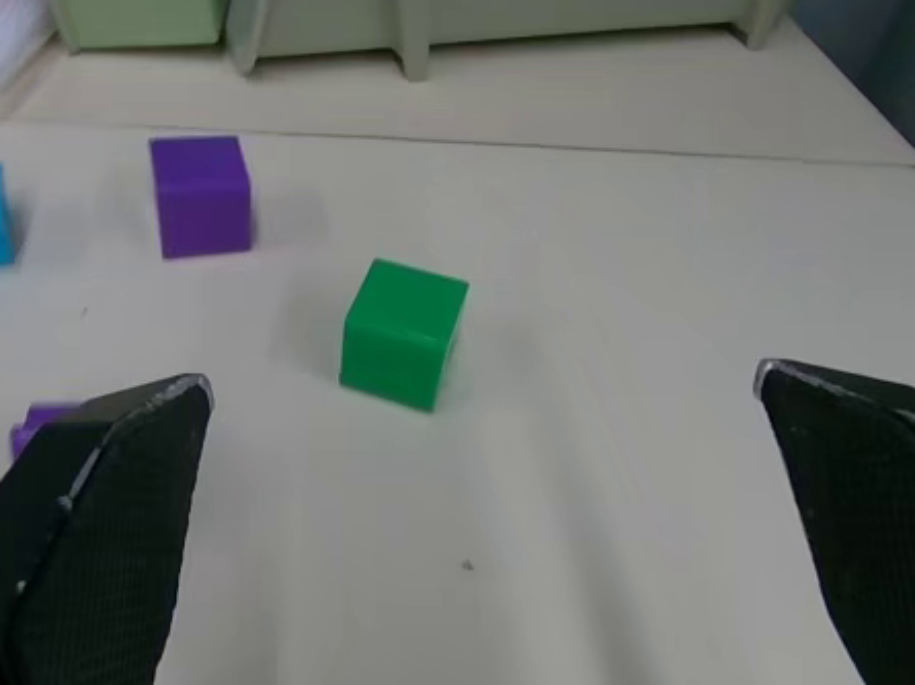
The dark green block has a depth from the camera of 21 centimetres.
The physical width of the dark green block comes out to 3 centimetres.
